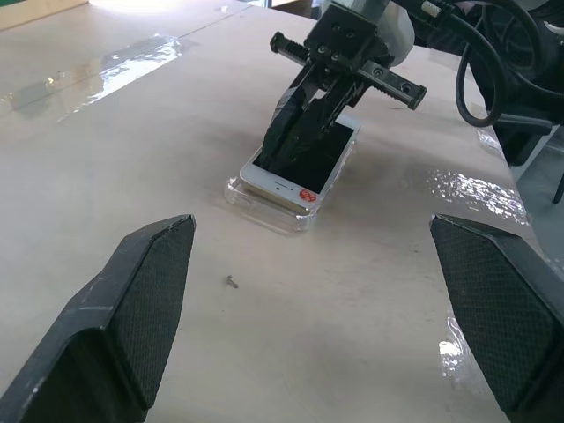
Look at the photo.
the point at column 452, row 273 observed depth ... 89 mm
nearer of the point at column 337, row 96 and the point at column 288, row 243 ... the point at column 288, row 243
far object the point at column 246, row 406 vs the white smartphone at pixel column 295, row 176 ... the white smartphone at pixel column 295, row 176
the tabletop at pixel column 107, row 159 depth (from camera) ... 219 mm
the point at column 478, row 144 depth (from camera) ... 325 mm
